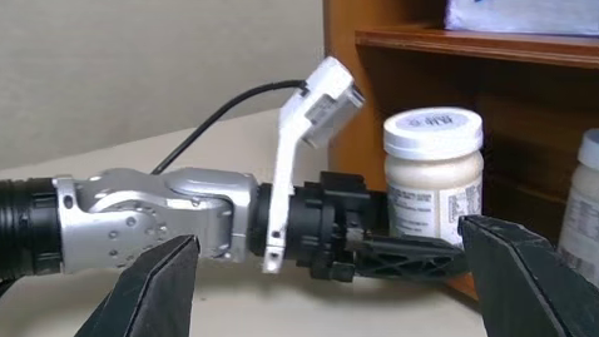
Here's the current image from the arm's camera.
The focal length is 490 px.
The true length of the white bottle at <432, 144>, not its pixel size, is 7.9cm.
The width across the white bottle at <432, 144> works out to 5.3cm.
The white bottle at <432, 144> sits 26.5cm from the camera.
